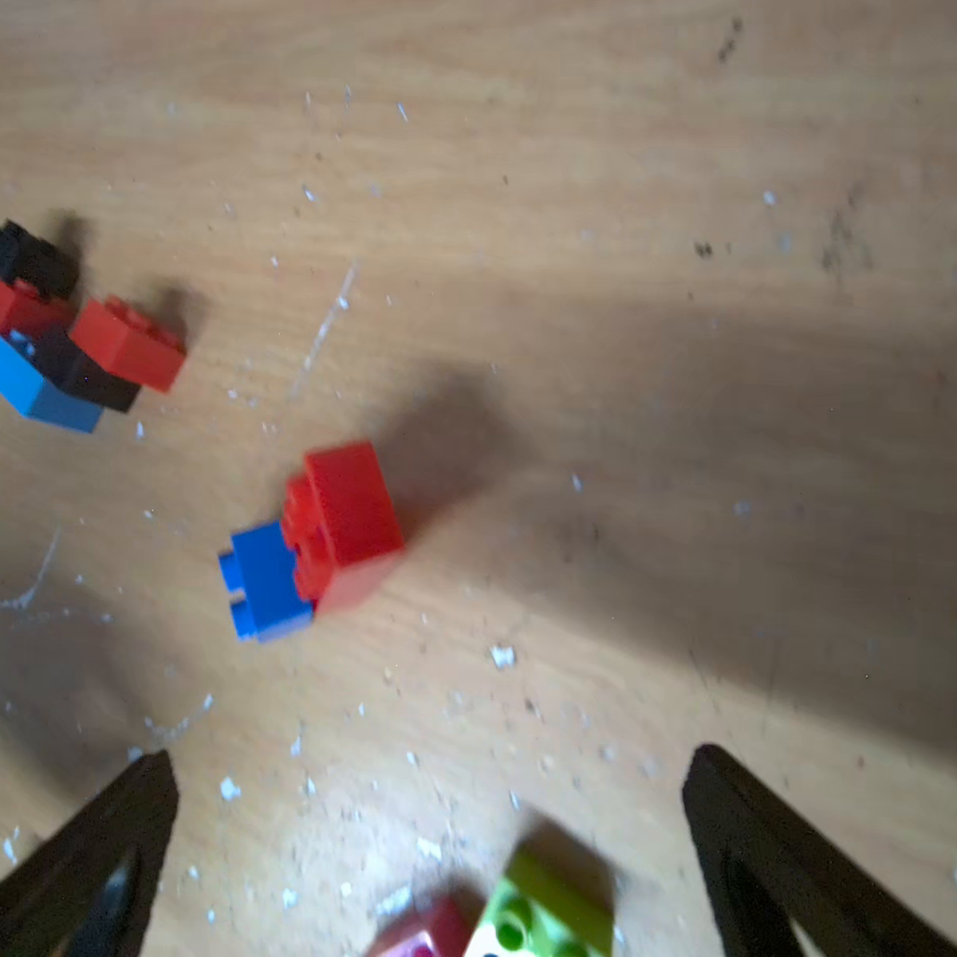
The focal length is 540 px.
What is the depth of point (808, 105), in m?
0.17
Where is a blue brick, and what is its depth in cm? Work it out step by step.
Position in the image: (271, 612)
Edges: (245, 531), (280, 637)
Apparent size = √((280 − 245)² + (637 − 531)²) = 112 px
True size ≈ 3.4 cm
Distance from the camera = focal length × true size ÷ apparent size = 540 × 3.4 ÷ 112 = 16.4 cm
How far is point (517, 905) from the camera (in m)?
0.14
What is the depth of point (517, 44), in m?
0.21
